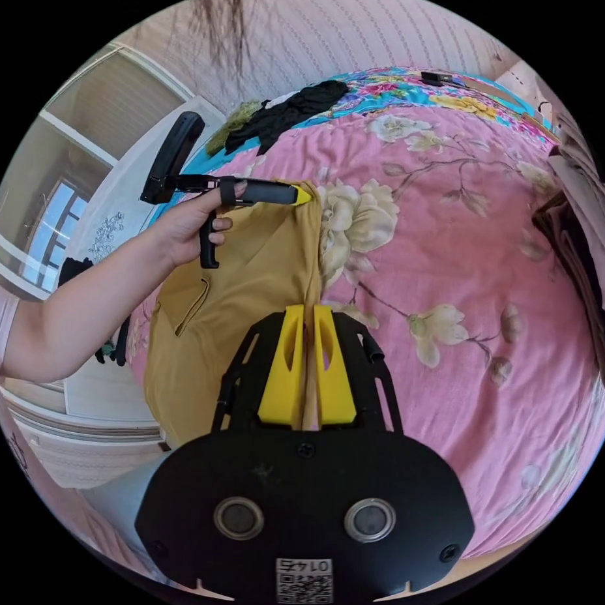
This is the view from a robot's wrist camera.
Query: the depth at the spot at [255, 235]? I need it in cm. Answer in JSON.
Result: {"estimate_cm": 32.9}
Query: The spot at [210, 389] is how far from the camera? I need it in cm. Answer in JSON.
Result: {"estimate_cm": 26.5}
Query: What's the as-the-crow-flies distance from the spot at [353, 225] to the spot at [210, 389]? I need it in cm. Answer in JSON.
Result: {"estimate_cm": 33.9}
Query: What depth would a depth sensor at the camera report for the spot at [369, 208]? I need it in cm. Answer in JSON.
Result: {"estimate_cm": 23.1}
Query: Which of the spot at [405, 182] and the spot at [212, 306] is at the front, depth-wise? Answer in JSON.
Result: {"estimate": "spot at [405, 182]"}
Query: Could you check if the spot at [353, 225] is closer to the camera than 10 cm? Answer in JSON.
Result: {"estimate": false}
Query: The spot at [235, 332] is how far from the camera? I need it in cm. Answer in JSON.
Result: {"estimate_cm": 27.1}
